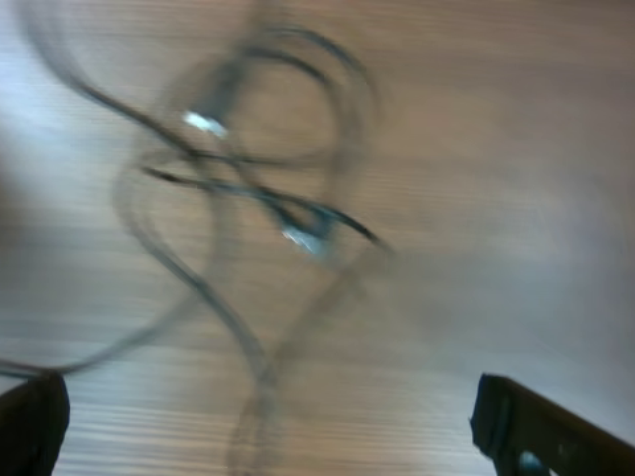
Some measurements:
Question: Checking: how far is the point at (341, 384) from my camera right now? (in inches)
Answer: 11.7 inches

Question: Need depth of the point at (607, 261) from the camera. (in inches)
Answer: 11.6 inches

Question: From the camera, how far is the point at (81, 303)? (in inches)
Answer: 10.5 inches

